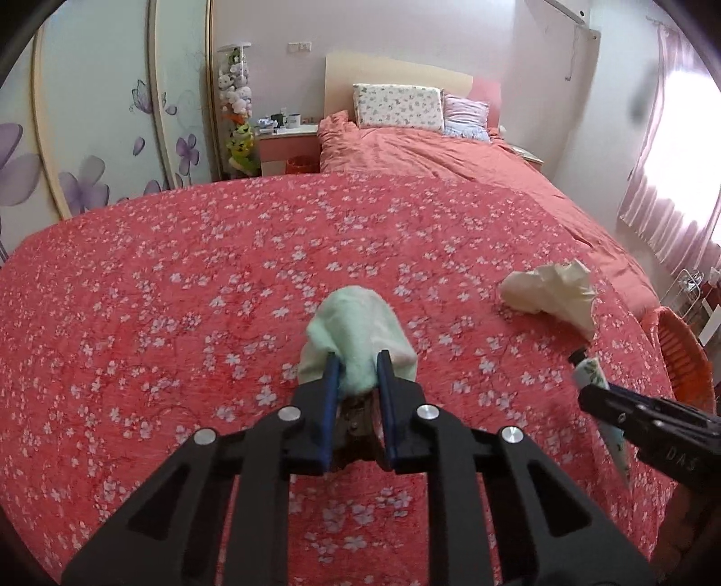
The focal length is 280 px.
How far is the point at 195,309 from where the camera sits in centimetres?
19.1

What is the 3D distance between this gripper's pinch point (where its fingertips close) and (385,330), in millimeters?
23

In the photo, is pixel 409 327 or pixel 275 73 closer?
pixel 409 327

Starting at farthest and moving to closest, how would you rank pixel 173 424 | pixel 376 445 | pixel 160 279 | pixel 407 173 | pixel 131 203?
1. pixel 407 173
2. pixel 131 203
3. pixel 160 279
4. pixel 173 424
5. pixel 376 445

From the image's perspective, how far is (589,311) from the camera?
17.4 centimetres

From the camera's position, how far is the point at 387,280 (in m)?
0.229

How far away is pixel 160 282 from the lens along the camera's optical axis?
0.208 meters

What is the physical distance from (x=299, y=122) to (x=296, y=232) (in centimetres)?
187.5

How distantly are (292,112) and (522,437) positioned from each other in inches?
88.00

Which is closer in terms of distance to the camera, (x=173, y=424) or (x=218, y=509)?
(x=218, y=509)

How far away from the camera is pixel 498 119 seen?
1.830 meters

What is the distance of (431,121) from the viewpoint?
1666 millimetres

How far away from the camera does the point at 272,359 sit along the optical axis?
170 millimetres

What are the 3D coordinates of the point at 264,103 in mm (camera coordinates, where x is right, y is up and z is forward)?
(-709, 1423, 1618)

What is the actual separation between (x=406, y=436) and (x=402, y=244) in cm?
21.7

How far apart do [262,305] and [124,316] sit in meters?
0.133

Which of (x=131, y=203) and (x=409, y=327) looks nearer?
(x=409, y=327)

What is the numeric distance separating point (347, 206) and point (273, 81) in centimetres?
197.8

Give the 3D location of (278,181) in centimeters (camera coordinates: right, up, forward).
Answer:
(-11.6, 16.1, 35.8)

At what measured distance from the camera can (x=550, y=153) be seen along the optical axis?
2.170 meters

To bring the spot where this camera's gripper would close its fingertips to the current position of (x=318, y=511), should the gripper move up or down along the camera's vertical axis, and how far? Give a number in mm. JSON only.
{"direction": "down", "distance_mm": 74}

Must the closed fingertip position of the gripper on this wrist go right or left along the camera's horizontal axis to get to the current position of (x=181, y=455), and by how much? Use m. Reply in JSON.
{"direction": "left", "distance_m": 0.046}

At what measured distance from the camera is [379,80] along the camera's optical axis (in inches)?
61.48

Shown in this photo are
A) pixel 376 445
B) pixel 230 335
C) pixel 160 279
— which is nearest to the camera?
pixel 376 445

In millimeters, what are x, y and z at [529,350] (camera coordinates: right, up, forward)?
(133, -43, 187)

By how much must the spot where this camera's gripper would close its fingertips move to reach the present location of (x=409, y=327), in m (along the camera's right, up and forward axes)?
(0.035, 0.012, 0.066)

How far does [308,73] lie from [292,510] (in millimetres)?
2243
